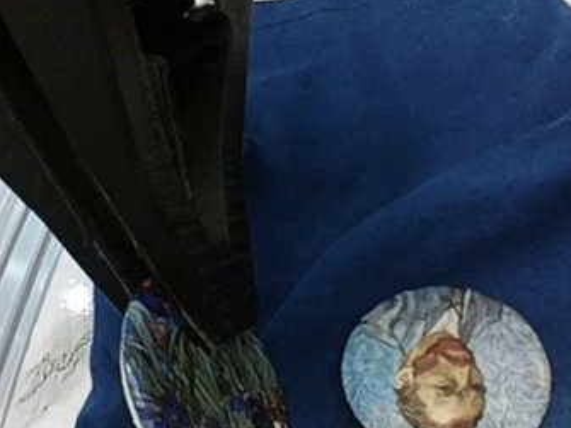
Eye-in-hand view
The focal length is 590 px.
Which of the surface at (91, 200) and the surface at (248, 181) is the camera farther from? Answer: the surface at (248, 181)
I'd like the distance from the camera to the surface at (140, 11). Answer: 9.9 cm
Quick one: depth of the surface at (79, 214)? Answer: 9.3 cm
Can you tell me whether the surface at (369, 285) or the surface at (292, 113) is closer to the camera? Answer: the surface at (369, 285)
